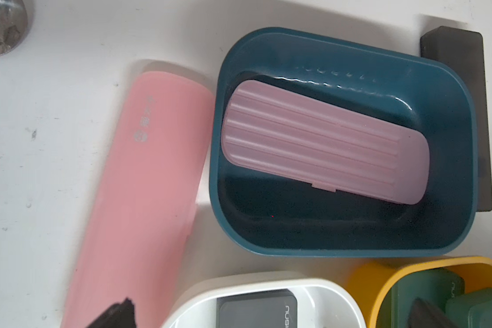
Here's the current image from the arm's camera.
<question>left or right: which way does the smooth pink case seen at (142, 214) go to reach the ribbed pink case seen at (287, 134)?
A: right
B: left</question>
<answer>A</answer>
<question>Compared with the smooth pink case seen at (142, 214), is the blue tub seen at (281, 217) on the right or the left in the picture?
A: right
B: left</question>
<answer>A</answer>
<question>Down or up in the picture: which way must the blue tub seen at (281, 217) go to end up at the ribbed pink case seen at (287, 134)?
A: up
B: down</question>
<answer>A</answer>
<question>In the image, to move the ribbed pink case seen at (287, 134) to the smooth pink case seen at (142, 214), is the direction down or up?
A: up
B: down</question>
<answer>B</answer>
